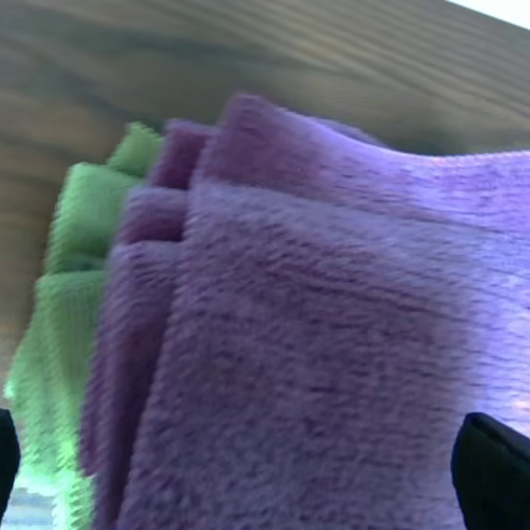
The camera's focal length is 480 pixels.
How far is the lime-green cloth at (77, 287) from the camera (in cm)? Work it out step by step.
Real span ~ 9.9 cm
Edge pixels: (40, 493), (100, 166)
Span in the image = sqrt((100 - 40)**2 + (493 - 166)**2) = 332 px
Distance = focal length * real span / span in the image = 480 * 9.9 / 332 = 14.3 cm
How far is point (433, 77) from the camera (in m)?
0.25
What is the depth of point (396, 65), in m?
0.25
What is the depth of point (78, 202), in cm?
14.1
